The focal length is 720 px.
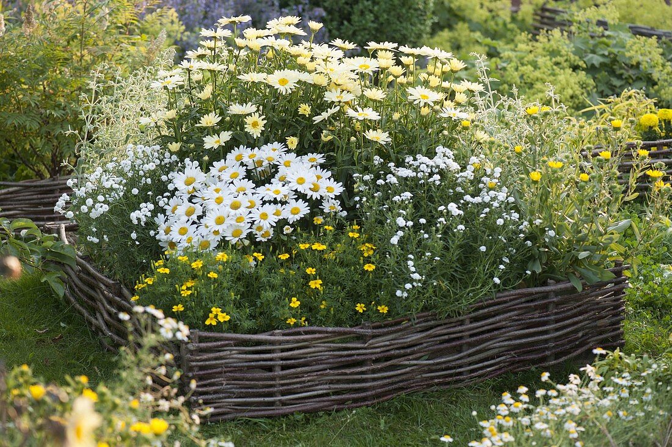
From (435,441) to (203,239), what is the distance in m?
1.15

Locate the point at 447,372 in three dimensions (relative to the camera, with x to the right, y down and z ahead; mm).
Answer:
(434, 582, 2797)

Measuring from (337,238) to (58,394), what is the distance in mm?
1445

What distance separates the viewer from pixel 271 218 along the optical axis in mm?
2742

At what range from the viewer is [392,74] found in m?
3.10

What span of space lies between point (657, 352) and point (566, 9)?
6832 millimetres

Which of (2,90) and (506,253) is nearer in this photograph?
(506,253)

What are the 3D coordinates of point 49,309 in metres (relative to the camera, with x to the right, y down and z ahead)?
(-1.40, 0.42, 3.50)

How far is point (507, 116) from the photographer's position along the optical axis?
3.21 m

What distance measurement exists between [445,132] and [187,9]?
546 cm

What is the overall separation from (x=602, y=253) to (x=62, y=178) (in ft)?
10.6

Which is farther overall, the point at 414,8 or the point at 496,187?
the point at 414,8

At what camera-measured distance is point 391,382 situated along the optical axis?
274 centimetres

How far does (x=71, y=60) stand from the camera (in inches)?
175

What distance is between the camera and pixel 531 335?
2.95m

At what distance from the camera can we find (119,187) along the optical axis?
10.00 feet

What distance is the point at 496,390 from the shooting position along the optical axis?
2883mm

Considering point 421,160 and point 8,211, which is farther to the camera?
point 8,211

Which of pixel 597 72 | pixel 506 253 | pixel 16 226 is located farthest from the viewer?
pixel 597 72

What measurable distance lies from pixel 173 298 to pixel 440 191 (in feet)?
3.65

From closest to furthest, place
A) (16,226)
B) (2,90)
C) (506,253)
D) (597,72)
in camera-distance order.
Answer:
(506,253), (16,226), (2,90), (597,72)

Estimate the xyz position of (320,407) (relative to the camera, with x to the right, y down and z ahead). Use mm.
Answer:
(-57, 675, 2633)

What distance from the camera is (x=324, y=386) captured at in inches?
103
